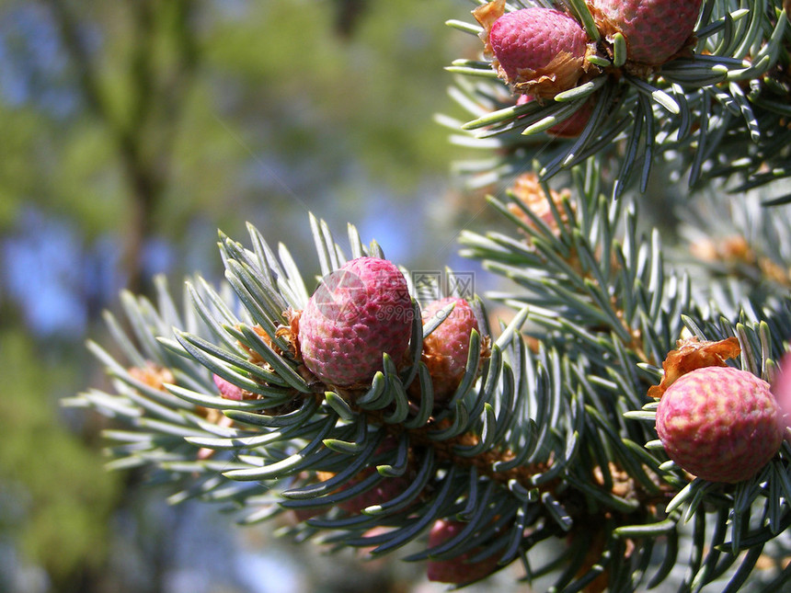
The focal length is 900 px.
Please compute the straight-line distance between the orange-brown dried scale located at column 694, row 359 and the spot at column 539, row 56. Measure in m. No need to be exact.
around 0.06 m
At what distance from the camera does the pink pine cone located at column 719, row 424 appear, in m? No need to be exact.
around 0.14 m
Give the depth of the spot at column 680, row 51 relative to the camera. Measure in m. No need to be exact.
around 0.15 m
